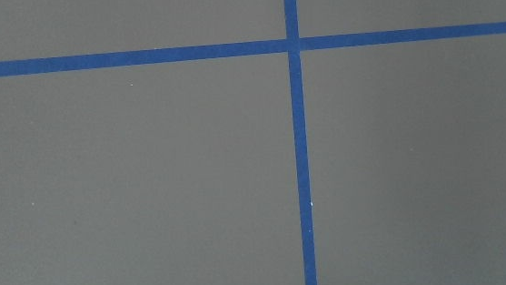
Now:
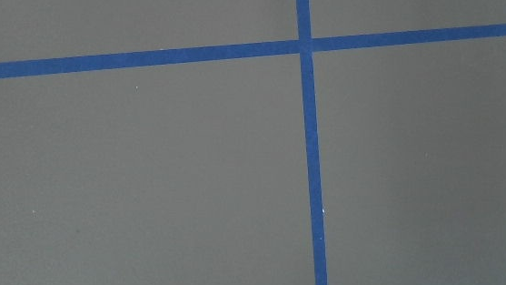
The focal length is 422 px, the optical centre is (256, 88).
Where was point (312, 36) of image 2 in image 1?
[300, 36]
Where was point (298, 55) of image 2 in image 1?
[286, 53]
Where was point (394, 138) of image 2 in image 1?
[380, 134]
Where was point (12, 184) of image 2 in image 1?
[12, 177]
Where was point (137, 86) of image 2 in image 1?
[132, 84]
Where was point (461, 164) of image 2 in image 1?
[446, 159]
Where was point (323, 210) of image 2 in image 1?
[312, 204]
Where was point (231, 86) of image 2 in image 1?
[222, 83]
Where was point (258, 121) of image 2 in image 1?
[248, 117]
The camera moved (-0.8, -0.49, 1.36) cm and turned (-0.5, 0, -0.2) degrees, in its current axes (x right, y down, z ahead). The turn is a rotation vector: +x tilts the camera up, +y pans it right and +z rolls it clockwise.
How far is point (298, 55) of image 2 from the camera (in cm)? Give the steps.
Same point in image 1: (286, 53)
Lens distortion: small
With the camera's turn undone = (286, 53) rotated by (0.5, 0, 0.2) degrees = (286, 49)
Disparity in x = 286 − 298 = -12 px
Pixels from centre = 286 − 256 = 30 px
Depth = (focal length × move right − pixels from centre × move ahead) ÷ disparity = (422 × (-0.8) − 30 × 1.36) ÷ (-12) = (-337.6 − 40.8) ÷ (-12) = -378.4 ÷ (-12) = 31.5 cm
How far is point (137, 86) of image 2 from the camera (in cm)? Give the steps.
Same point in image 1: (132, 84)
Lens distortion: small
With the camera's turn undone = (132, 84) rotated by (0.5, 0, 0.2) degrees = (132, 80)
Disparity in y = 80 − 86 = -6 px, too small to triangulate
Depth ≈ 29.5 cm
